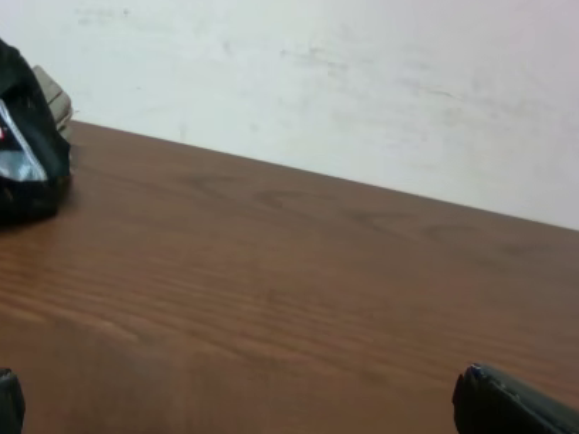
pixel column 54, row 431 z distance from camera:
9in
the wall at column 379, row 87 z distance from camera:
23in
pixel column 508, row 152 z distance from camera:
25in
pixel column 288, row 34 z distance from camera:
21in
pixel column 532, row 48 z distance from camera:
22in
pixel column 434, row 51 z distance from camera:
22in
